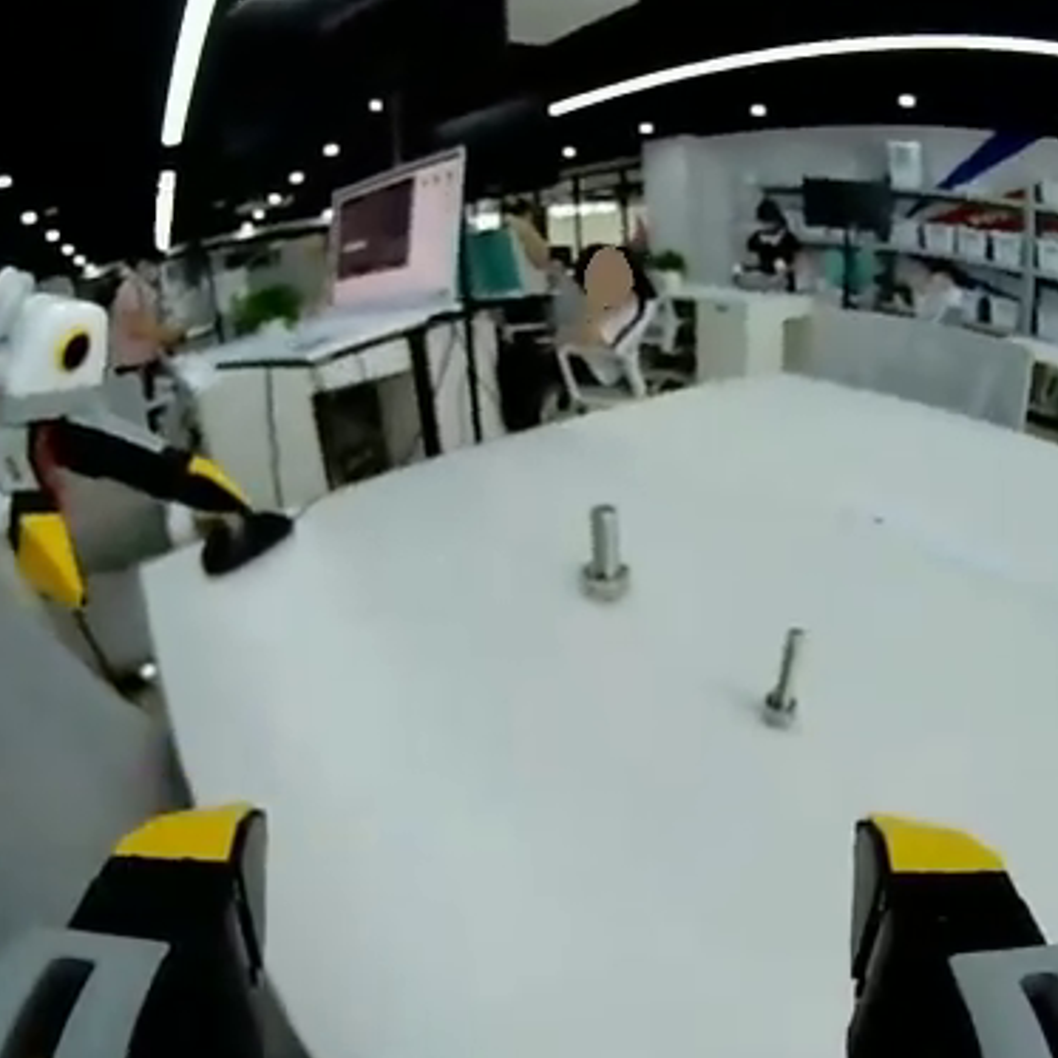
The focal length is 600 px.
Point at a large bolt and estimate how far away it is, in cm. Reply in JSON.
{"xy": [605, 577], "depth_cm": 42.4}
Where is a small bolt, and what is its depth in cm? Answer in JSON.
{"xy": [781, 704], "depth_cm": 29.4}
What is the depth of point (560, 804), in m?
0.269
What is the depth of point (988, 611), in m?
0.361
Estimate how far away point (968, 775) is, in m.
0.242
